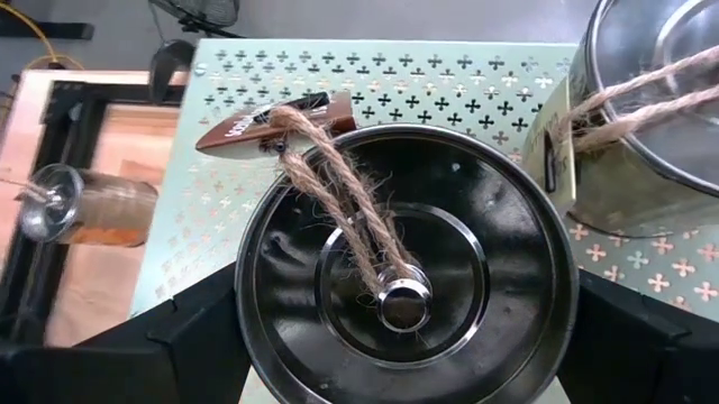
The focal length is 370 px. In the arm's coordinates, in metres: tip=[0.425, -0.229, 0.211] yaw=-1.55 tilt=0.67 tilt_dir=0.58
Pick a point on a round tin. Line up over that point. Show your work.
Round tin: at (406, 279)
Where the gripper would land: (406, 265)
Offset right in the image ~ 0.008 m
Offset up in the image ~ -0.003 m
Image right, in the arm's axes = (cos(yaw), sin(yaw)) = (cos(-1.55), sin(-1.55)) = (0.021, -1.000)
Image up, in the arm's axes = (-sin(yaw), cos(yaw)) = (1.000, 0.021)
Move = offset right * image right + offset up * image up = 0.008 * (0.021, -1.000) + (-0.003) * (1.000, 0.021) = (-0.003, -0.008) m
Target = tip + move = (0.425, -0.229) + (-0.003, -0.008) = (0.422, -0.237) m
Length of the move = sqrt((-0.003)**2 + (-0.008)**2) = 0.009 m
Lined up already (within 0.02 m)? 0.009 < 0.02, so yes
